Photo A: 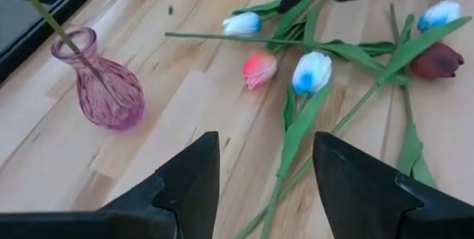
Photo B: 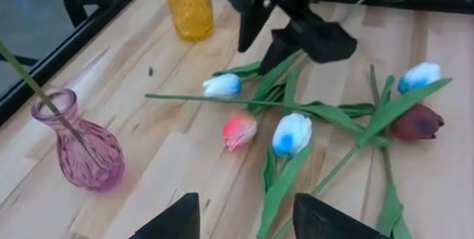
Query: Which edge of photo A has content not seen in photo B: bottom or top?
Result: Bottom
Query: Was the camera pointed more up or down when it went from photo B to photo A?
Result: Down
